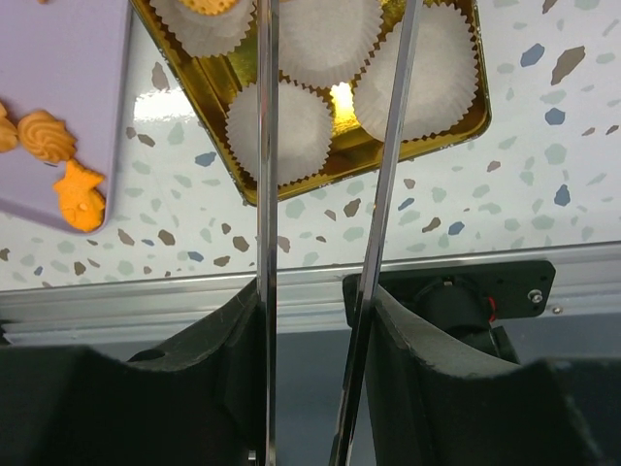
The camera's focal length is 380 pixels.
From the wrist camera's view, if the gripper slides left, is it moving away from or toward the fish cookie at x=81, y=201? toward
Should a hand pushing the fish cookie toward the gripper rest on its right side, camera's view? no
